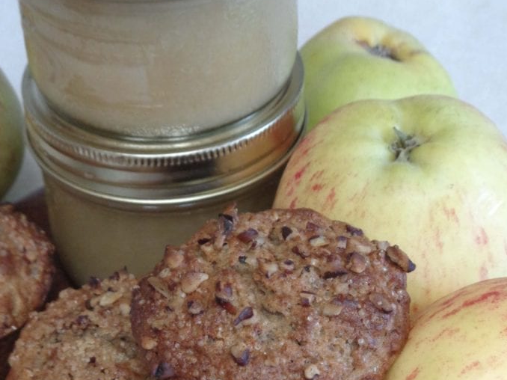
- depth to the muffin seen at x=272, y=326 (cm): 37
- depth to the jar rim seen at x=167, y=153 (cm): 41
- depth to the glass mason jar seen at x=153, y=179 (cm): 42
